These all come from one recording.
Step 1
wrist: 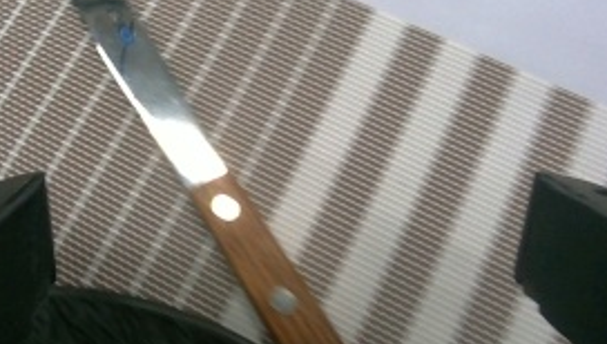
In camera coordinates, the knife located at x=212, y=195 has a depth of 13.0 centimetres.
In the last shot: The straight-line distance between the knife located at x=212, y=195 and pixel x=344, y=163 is 3.8 centimetres.
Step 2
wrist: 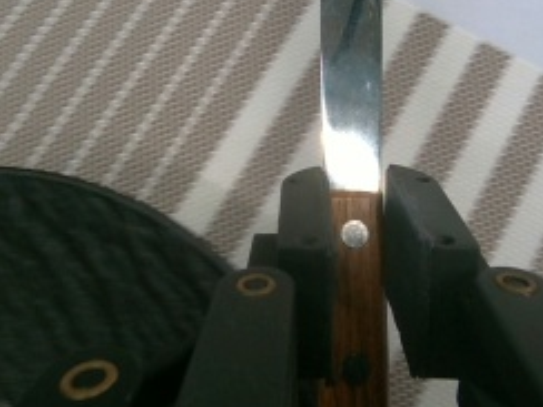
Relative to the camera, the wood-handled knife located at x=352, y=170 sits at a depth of 9.5 centimetres.
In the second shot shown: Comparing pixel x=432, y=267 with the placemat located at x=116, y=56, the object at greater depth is the placemat located at x=116, y=56.
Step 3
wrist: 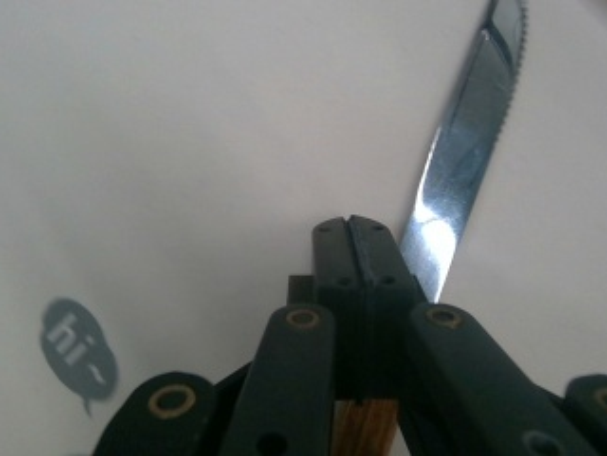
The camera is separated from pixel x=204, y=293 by 11.5 centimetres.
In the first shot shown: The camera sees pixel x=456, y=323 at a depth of 13.3 centimetres.
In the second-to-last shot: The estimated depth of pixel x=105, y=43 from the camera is 16.6 centimetres.
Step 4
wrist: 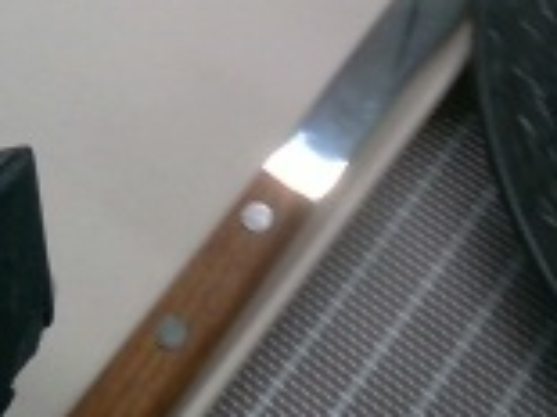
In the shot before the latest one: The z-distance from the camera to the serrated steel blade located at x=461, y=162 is 11.1 centimetres.
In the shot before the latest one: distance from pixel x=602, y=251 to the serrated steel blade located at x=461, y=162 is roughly 4.1 centimetres
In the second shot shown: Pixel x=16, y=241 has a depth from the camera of 13.8 centimetres.
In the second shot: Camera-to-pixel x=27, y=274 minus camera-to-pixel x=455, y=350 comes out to 6.2 centimetres.
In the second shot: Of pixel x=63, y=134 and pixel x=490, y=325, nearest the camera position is pixel x=490, y=325.
